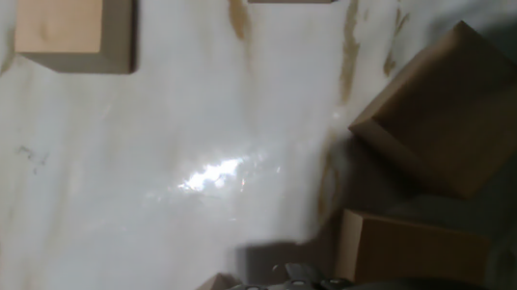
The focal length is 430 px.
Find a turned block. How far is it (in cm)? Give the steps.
Pixel: (74, 33)
Opposite edges: (15, 36), (133, 36)
Size in the image = 133 − 15 = 118 px
Real size ≈ 6.8 cm
Distance = focal length × real size ÷ size in the image = 430 × 6.8 ÷ 118 = 24.8 cm
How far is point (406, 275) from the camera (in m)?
0.202
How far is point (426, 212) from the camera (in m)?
0.259
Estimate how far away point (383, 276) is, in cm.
20.3
